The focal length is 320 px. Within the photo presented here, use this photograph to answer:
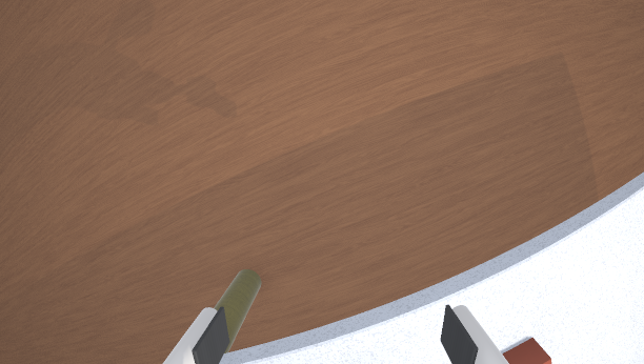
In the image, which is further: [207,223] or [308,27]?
[207,223]

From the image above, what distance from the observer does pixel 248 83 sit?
3.088 ft

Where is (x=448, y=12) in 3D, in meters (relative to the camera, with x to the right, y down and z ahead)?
(0.405, -0.555, 0.881)

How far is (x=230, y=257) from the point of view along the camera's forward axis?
1019mm

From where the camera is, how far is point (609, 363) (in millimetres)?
245

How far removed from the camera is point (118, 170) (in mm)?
997

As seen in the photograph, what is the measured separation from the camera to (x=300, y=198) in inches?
38.67

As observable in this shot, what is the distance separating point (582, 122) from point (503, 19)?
479 millimetres

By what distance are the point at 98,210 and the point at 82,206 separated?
92 millimetres

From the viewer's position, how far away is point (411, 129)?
94.0 cm

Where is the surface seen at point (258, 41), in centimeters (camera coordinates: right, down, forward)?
(-19.7, -44.0, 92.2)

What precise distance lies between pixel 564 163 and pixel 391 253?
72.2cm

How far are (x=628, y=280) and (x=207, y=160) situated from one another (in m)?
1.048

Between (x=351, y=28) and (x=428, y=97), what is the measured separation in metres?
0.315

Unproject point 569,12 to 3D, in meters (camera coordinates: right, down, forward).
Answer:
(0.937, -0.670, 0.844)

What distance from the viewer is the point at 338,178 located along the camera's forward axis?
96.9cm

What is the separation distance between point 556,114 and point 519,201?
348mm

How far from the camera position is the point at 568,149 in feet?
3.010

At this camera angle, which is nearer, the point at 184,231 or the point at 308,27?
the point at 308,27

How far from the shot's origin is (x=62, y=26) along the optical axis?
927mm
